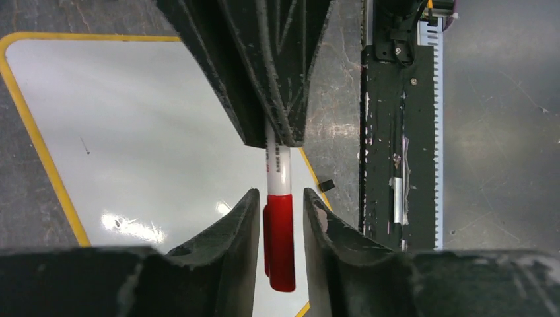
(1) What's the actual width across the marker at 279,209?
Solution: 1.1 cm.
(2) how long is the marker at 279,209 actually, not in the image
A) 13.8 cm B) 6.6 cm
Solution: B)
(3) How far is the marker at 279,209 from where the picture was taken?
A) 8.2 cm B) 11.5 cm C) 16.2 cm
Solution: B)
